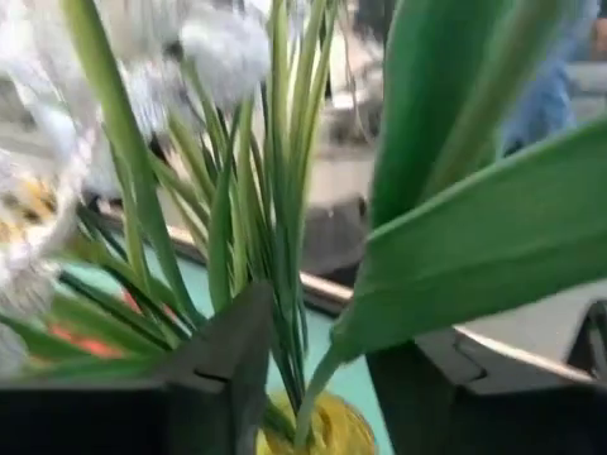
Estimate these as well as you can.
Operator: Of the two, the point at (350, 116) and the point at (601, 53), which one is farther back?
Robot: point at (350, 116)
Operator: Estimate the distance from the camera to the point at (602, 33). (Unit: metres) Just the number.
Robot: 2.27
Operator: Is it the point at (438, 394) or the point at (374, 101) that's closer to the camera?
Robot: point at (438, 394)
Operator: Depth estimate for the point at (210, 354), please. (Unit: metres) Just the number.
Robot: 0.07
Operator: camera to the point at (401, 381) distance pls
(Unit: metres) Just the number.
Robot: 0.09
Operator: Distance between the point at (350, 116) and the point at (401, 381) please
(Unit: metres) Just the number.
Robot: 3.17
